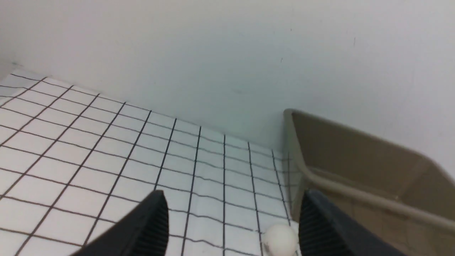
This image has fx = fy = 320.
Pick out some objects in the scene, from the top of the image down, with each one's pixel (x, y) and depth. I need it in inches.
1. brown box: [397, 192]; 24.5 in
2. white ball: [279, 240]; 15.0 in

